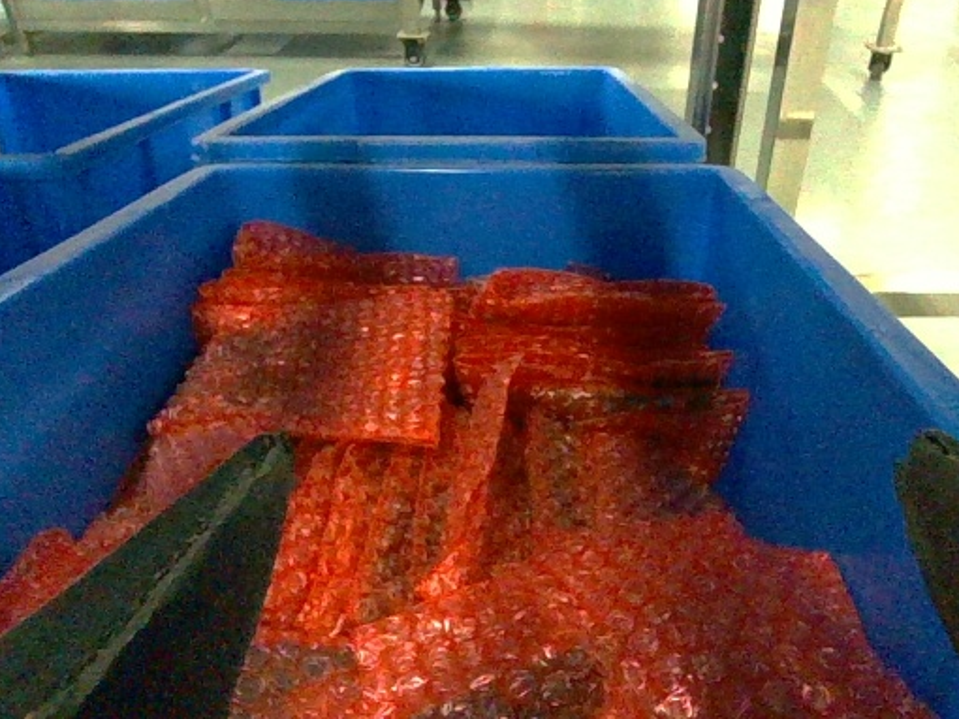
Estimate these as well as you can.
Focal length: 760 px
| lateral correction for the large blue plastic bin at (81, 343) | left |
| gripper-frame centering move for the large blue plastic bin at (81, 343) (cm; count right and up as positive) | [-21, -12] |
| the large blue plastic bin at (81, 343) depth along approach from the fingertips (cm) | 19 |
